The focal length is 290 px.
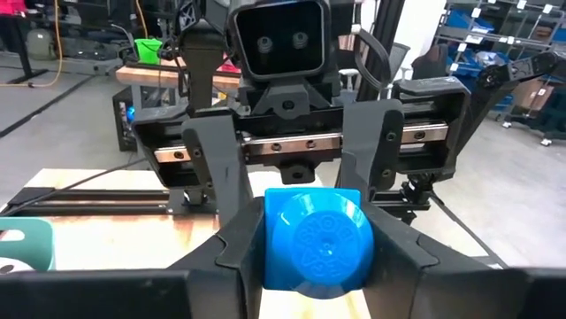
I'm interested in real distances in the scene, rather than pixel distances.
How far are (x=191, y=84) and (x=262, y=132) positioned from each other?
1.280ft

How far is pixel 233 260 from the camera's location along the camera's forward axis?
0.061 m

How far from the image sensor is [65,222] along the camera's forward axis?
607 millimetres

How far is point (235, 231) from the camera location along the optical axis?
75mm

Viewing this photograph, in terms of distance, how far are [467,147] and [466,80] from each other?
160.6 cm

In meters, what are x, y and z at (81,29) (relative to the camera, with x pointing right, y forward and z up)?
(-2.855, 3.983, 1.861)

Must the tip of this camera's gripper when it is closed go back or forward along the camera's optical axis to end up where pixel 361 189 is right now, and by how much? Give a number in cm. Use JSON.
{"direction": "forward", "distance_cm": 1.9}

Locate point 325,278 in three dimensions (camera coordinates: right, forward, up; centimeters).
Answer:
(1.1, 7.4, -3.0)

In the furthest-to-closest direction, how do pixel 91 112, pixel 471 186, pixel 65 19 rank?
pixel 65 19 → pixel 91 112 → pixel 471 186

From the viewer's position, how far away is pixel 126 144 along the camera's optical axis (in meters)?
2.451

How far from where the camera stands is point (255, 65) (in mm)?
159

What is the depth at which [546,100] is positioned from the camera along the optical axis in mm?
4332

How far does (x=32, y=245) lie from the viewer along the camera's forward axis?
1.484 ft

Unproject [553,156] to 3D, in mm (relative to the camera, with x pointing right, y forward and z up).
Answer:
(3603, 3806, 79)

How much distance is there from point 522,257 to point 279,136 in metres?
2.546

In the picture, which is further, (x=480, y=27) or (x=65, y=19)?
(x=480, y=27)

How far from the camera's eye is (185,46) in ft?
1.518

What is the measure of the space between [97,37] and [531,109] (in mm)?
6654

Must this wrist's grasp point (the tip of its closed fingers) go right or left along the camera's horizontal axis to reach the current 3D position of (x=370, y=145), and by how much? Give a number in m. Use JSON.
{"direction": "right", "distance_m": 0.031}

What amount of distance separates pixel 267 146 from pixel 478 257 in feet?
7.516

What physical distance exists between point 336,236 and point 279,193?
0.022m

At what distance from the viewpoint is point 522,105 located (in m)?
4.561

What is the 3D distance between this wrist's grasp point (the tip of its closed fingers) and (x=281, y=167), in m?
0.074

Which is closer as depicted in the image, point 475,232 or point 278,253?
point 278,253

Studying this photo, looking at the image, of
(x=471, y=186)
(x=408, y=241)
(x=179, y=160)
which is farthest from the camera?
(x=471, y=186)

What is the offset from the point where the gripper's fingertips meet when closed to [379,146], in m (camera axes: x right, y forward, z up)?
(0.040, 0.040, 0.027)
